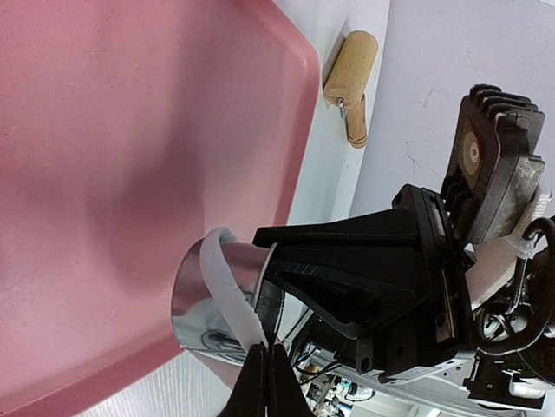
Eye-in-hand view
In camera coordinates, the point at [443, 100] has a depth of five hundred nineteen millimetres.
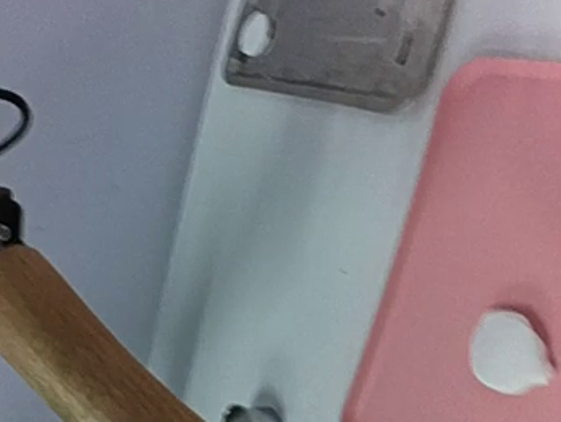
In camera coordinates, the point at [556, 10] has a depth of three hundred thirty millimetres.
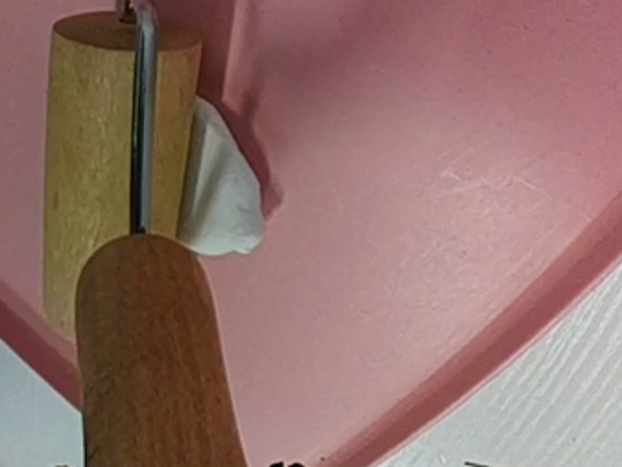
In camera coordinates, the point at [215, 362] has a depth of one hundred five millimetres.
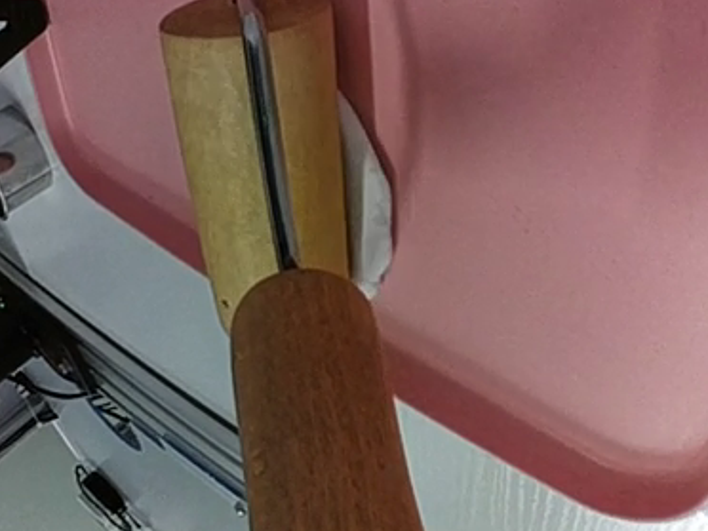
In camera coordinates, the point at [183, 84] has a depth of one hundred thirty-nine millimetres.
